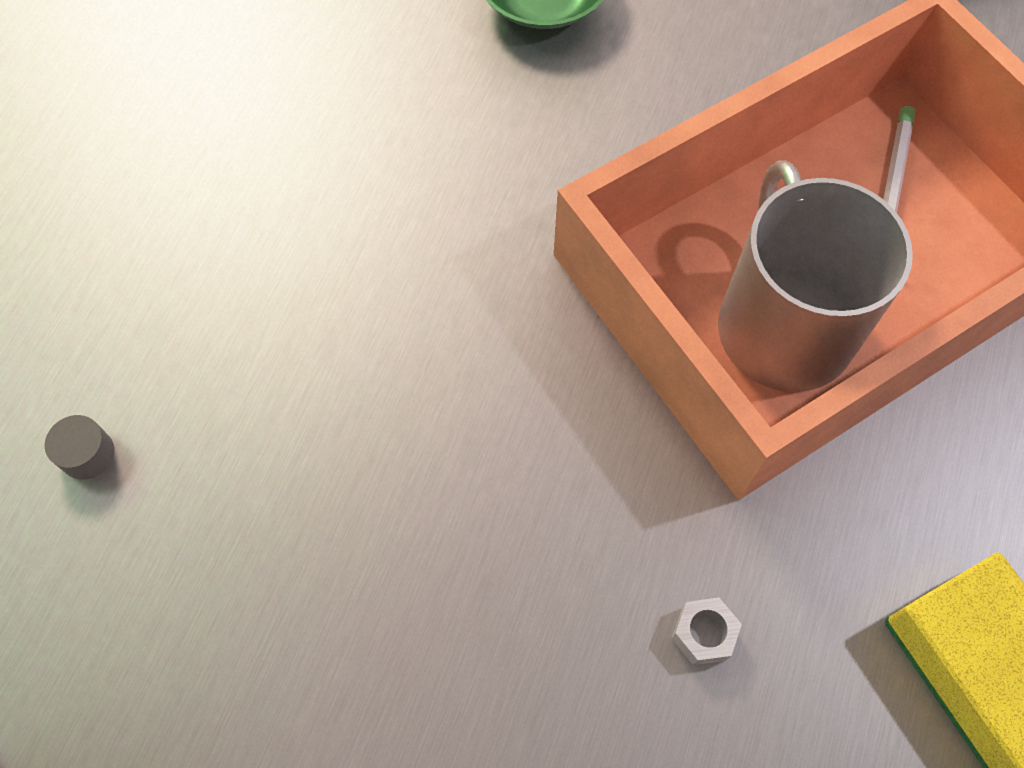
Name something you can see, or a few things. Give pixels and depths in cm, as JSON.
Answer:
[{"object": "nut", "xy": [723, 621], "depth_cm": 57.6}, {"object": "cylinder", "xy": [79, 447], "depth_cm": 60.9}]

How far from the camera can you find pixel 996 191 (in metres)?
0.703

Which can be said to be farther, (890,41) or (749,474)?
(890,41)

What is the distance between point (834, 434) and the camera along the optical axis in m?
0.620

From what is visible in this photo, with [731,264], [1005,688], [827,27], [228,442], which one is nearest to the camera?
[1005,688]

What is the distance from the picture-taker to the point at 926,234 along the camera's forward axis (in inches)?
27.13

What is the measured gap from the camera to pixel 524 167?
2.346ft

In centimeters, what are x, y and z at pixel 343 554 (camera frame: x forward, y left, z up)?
(60.6, 9.8, -9.9)

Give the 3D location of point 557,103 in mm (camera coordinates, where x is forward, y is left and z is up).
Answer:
(737, -32, 199)

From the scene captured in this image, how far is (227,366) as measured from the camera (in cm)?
65.5

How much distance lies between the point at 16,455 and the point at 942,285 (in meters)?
0.590

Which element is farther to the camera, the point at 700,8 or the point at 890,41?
the point at 700,8

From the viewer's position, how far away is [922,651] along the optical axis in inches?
22.02

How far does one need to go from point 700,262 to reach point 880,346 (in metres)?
0.125

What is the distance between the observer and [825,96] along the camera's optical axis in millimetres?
695

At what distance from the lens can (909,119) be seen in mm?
715

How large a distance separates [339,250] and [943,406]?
39.7 cm

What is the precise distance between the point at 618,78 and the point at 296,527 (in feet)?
1.276
